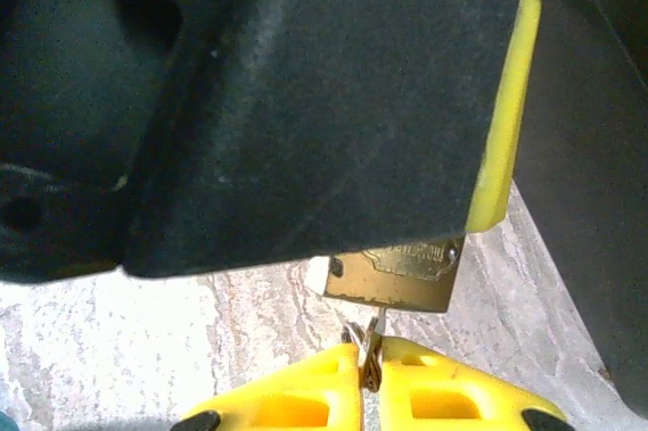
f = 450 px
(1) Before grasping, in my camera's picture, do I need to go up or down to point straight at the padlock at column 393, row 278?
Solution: Up
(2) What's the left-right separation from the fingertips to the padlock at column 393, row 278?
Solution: Right: 0.003 m
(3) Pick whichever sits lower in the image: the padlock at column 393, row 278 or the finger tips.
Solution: The finger tips
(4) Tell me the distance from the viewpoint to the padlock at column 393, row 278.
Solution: 0.072 m
